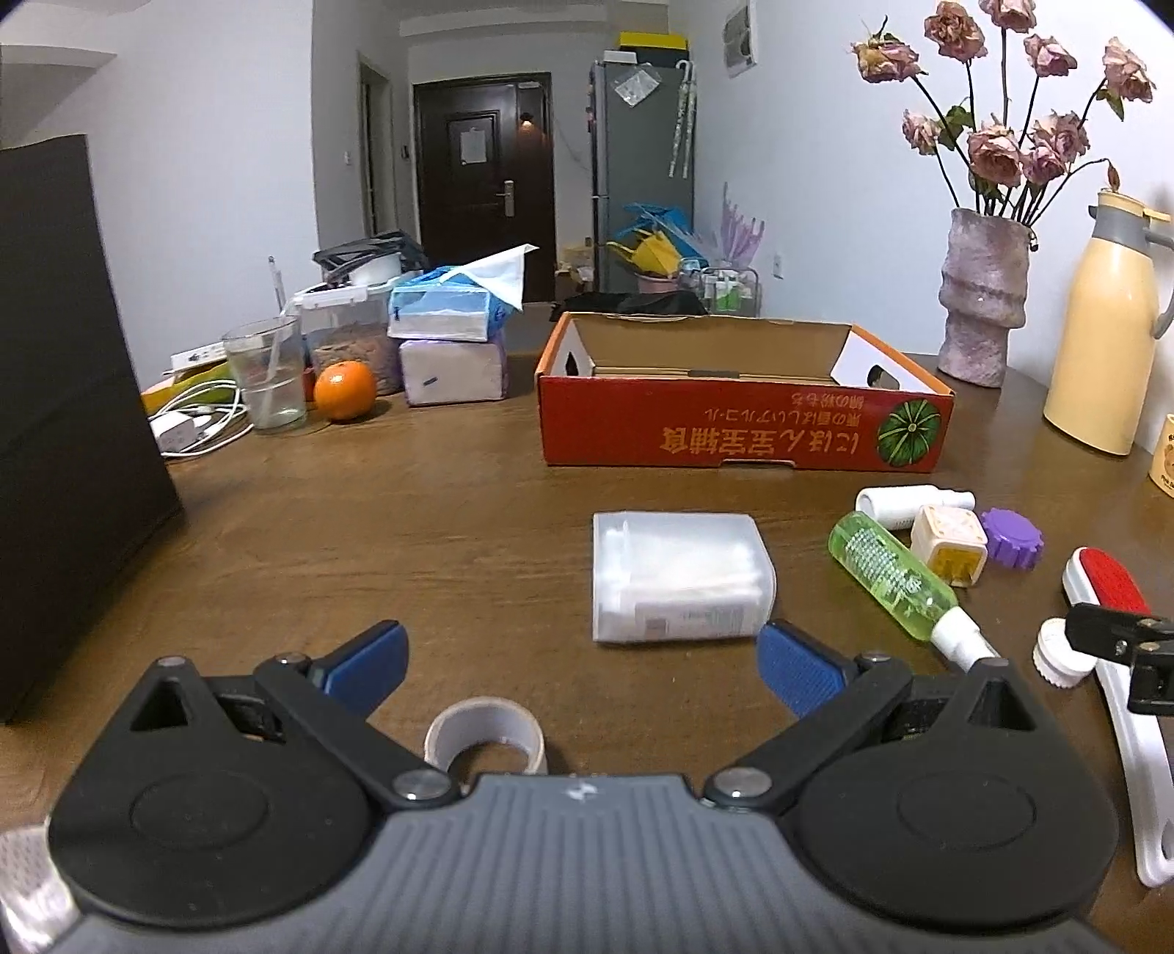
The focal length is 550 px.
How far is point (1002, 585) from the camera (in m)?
0.269
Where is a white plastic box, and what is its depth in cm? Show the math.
Location: (670, 574)
Edge pixels: (593, 577), (775, 577)
Span in the image = 775 - 593 = 182 px
Real span ~ 8.3 cm
Depth = focal length * real span / span in the image = 550 * 8.3 / 182 = 25.1 cm
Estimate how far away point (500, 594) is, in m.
0.288
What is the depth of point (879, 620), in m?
0.256
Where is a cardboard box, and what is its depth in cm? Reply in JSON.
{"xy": [629, 392], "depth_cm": 37.3}
